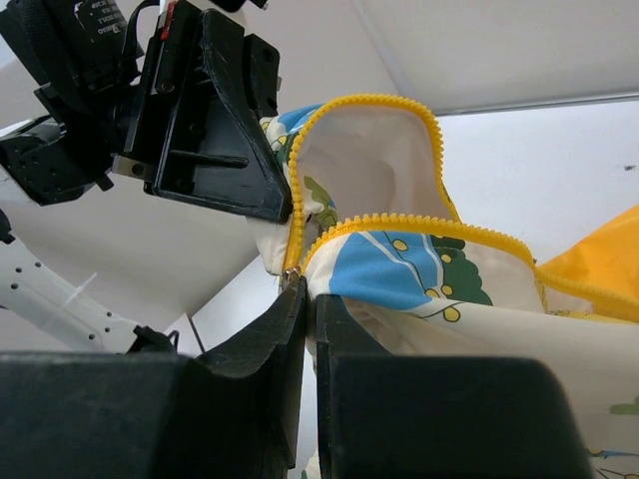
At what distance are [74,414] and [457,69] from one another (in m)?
0.904

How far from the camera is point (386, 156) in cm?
18.6

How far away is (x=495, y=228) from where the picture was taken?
51.5 cm

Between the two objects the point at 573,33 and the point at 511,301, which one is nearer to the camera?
the point at 511,301

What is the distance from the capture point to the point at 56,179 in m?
0.285

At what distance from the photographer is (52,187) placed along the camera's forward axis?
0.290 meters

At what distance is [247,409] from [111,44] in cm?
27.0

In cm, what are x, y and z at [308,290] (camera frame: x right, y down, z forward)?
(-0.7, 1.8, 13.1)

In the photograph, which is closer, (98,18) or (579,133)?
(98,18)

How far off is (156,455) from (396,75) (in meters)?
1.036

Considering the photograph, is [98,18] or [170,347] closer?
[98,18]

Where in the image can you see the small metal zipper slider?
(292, 270)

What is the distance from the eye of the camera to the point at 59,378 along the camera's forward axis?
0.106 ft

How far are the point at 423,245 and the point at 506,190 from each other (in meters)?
0.474

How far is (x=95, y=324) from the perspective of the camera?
484mm

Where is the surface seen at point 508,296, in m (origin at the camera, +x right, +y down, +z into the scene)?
(0.067, 0.022, 0.145)

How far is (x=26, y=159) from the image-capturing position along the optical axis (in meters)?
0.280

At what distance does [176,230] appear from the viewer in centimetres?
80.8
